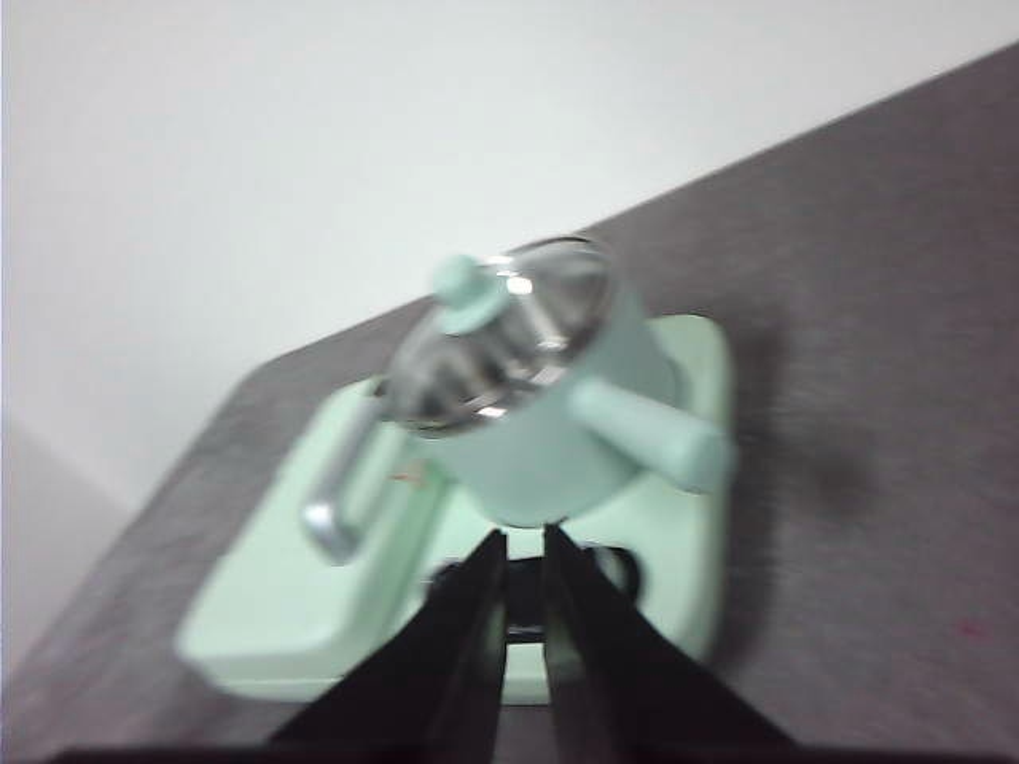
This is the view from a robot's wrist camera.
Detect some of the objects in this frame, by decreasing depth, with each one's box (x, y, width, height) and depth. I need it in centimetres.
mint green toy stove: [177, 315, 555, 389]; 42.6 cm
mint green toy pot: [306, 237, 428, 325]; 34.7 cm

